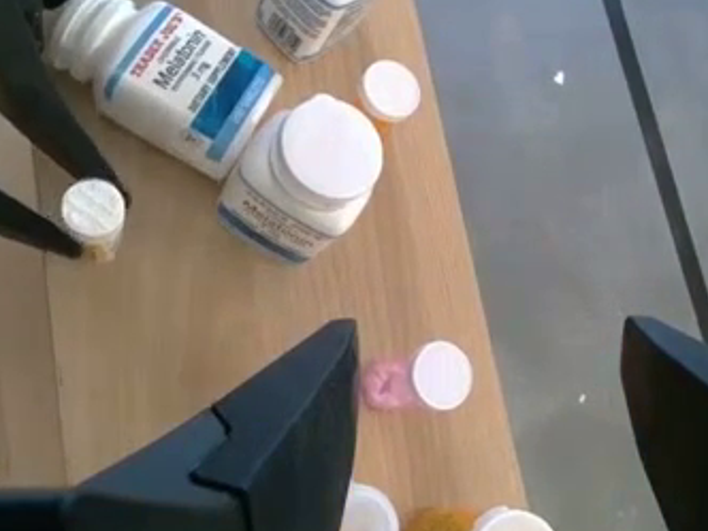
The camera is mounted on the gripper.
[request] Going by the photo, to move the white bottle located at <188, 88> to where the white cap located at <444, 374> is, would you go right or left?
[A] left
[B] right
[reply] [B] right
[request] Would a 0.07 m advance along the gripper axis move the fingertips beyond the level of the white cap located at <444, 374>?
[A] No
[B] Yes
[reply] [A] No
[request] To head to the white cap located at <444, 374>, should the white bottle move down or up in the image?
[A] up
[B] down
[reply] [B] down
